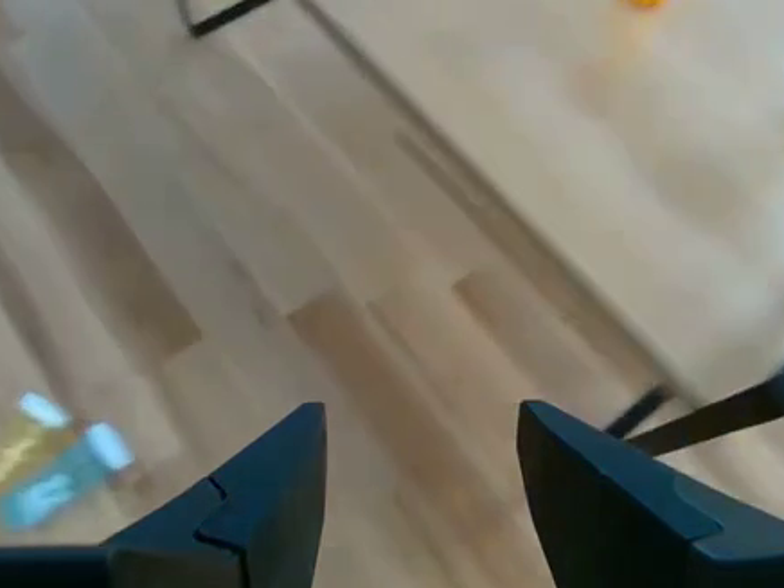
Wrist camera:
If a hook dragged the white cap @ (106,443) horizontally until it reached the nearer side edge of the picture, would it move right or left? left
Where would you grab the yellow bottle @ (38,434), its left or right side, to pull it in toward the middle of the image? right
